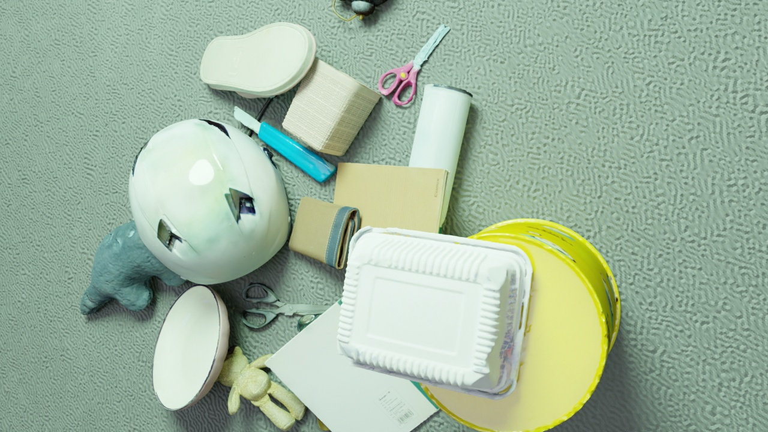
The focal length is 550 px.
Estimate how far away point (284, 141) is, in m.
0.844
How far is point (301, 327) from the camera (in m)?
0.767
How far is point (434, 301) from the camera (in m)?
0.455
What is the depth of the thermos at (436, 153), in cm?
75.0
